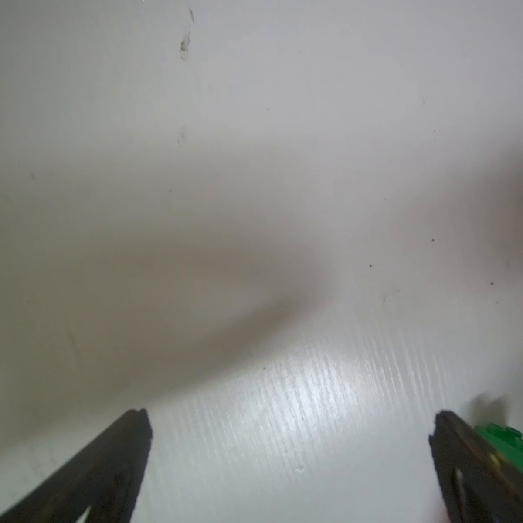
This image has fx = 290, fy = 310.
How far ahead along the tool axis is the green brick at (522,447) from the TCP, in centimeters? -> 3.8 cm
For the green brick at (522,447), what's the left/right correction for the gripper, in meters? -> 0.129 m right
